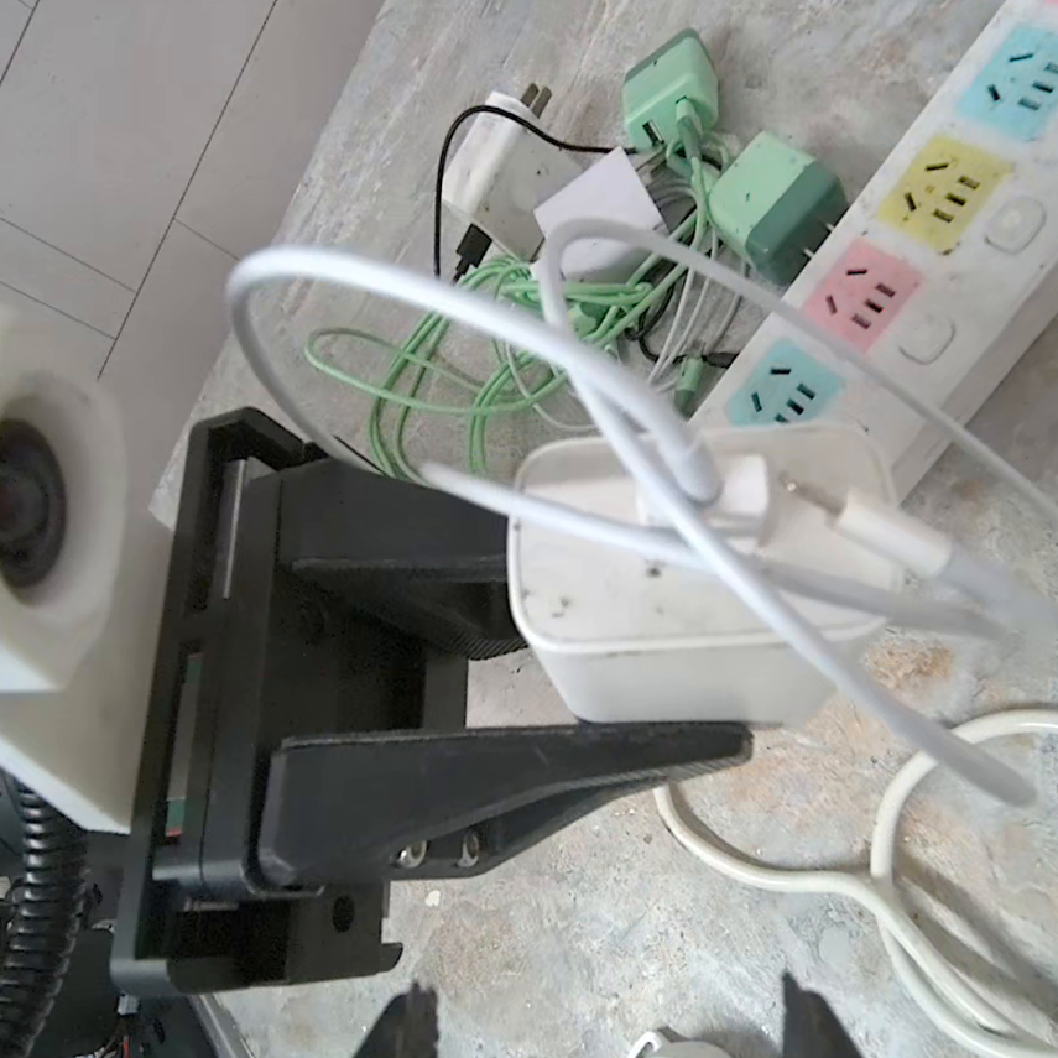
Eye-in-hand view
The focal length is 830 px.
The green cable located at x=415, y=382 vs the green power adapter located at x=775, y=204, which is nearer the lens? The green power adapter.
